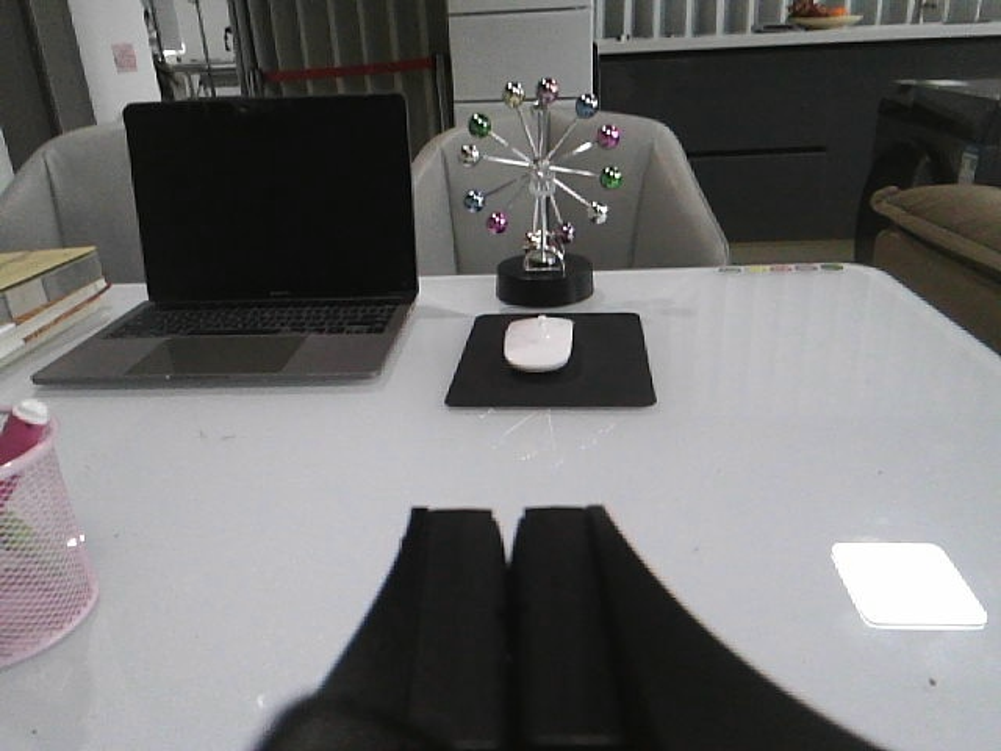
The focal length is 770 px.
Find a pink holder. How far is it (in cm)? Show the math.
Location: (47, 574)
Edge pixels: (48, 424), (48, 646)
Size in the image = 646 - 424 = 222 px
Actual size ≈ 10.9 cm
Distance from the camera = focal length × actual size / size in the image = 770 × 10.9 / 222 = 37.8 cm
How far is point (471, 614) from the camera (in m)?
0.091
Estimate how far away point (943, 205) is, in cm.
140.7
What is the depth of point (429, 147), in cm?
105.0
